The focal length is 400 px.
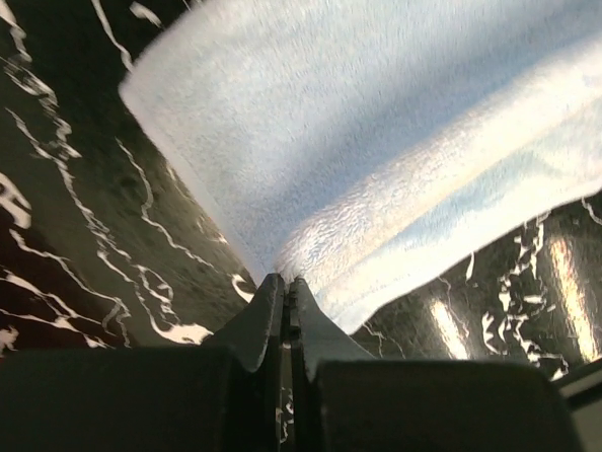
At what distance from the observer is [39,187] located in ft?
0.636

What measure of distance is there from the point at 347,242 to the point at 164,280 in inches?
4.10

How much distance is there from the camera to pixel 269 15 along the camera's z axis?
0.172 meters

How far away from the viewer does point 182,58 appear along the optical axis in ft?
0.576

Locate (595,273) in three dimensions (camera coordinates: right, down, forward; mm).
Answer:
(190, 30, 255)

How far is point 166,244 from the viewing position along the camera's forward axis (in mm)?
213

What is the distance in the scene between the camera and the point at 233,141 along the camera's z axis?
187mm

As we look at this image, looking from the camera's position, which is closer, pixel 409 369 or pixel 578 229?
pixel 409 369

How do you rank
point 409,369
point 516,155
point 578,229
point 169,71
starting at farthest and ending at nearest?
1. point 578,229
2. point 516,155
3. point 169,71
4. point 409,369

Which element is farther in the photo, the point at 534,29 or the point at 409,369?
the point at 534,29

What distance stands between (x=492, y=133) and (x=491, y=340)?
14.6 centimetres

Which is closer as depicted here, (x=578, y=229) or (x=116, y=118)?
(x=116, y=118)

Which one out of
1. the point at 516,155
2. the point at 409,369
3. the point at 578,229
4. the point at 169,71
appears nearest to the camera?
the point at 409,369

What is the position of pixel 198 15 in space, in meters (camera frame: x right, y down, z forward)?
(-0.045, -0.092, 0.173)

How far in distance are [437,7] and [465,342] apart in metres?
0.200

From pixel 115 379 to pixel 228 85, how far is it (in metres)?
0.167

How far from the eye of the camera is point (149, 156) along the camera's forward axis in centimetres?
19.6

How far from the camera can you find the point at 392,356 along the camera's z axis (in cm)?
7.7

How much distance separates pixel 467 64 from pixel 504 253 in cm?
11.7

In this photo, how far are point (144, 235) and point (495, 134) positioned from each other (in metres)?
0.185

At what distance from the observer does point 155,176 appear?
199mm

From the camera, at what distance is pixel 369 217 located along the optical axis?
0.675 ft

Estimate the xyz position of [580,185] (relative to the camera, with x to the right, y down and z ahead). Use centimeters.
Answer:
(15.3, -2.2, 21.8)
